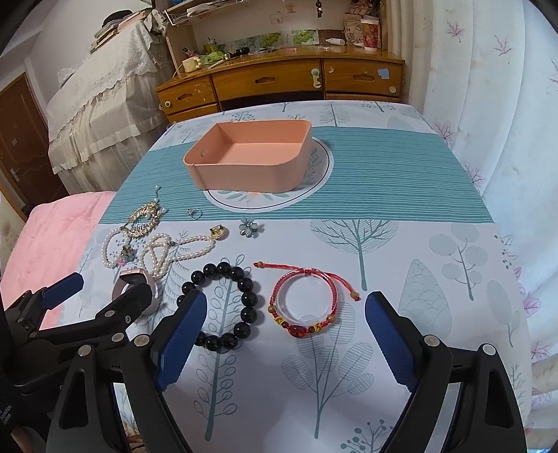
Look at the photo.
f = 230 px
The point at [312, 338] sits 17.3 cm from the camera.
In this image, the depth of the point at [267, 356] is roughly 16.9 cm.
The point at [318, 186] and the point at [267, 356] sit about 21.2 cm from each other.
The point at [318, 186] has a depth from the camera of 28.9 cm.
The image puts the point at [189, 155] at a depth of 31.9 cm.
